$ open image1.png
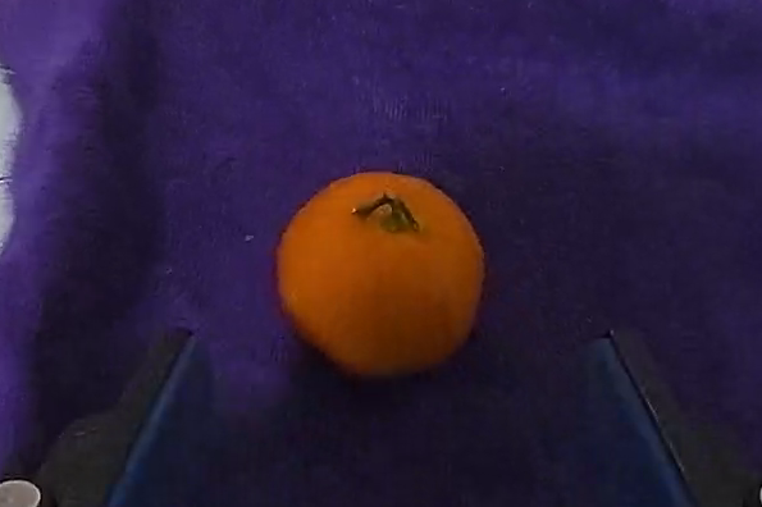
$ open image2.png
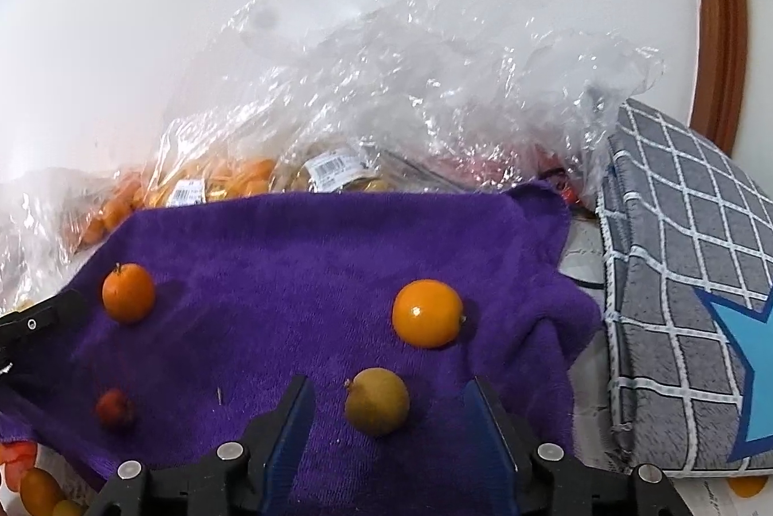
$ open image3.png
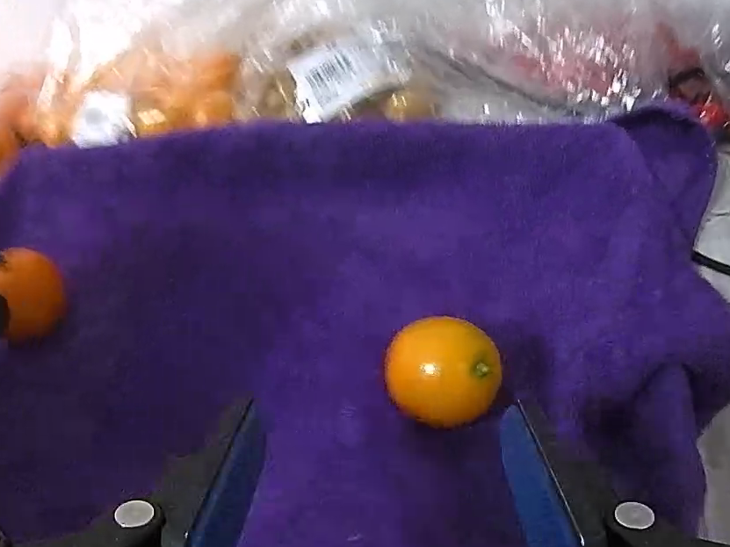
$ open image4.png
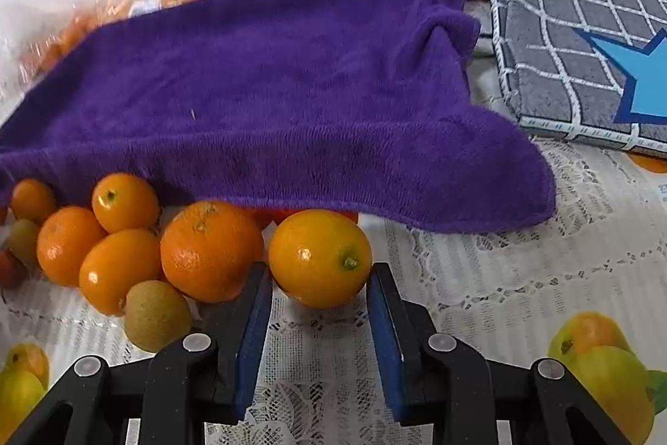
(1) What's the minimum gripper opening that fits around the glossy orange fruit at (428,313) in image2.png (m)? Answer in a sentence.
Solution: In reality, the glossy orange fruit at (428,313) in image2.png is 0.034 meters wide.
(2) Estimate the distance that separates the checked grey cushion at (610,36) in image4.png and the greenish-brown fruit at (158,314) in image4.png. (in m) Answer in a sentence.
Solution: Measured point to point, the checked grey cushion at (610,36) in image4.png and the greenish-brown fruit at (158,314) in image4.png are 0.333 meters apart.
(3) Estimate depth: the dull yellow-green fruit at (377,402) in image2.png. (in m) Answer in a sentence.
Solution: Measured from the camera, the dull yellow-green fruit at (377,402) in image2.png is 0.134 meters away.
